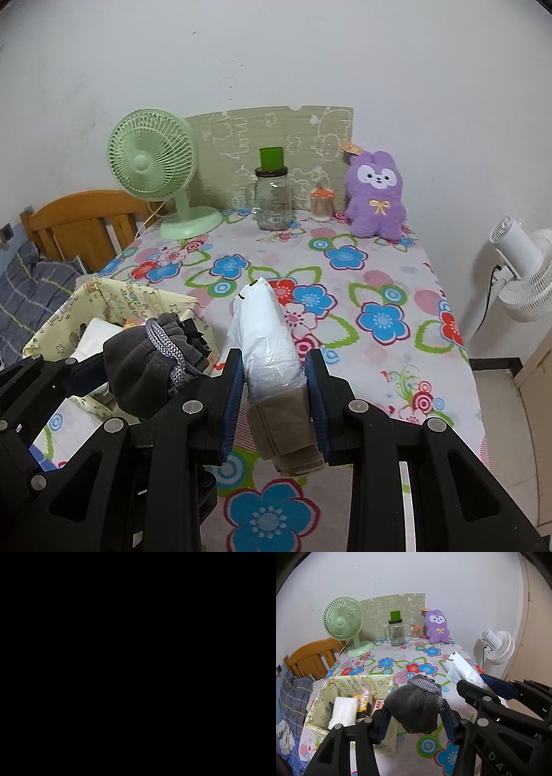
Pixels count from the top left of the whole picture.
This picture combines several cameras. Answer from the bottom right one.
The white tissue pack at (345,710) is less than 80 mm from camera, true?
no
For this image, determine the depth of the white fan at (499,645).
around 572 mm
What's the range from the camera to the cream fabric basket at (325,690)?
around 202 mm
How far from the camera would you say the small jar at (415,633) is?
around 603 mm
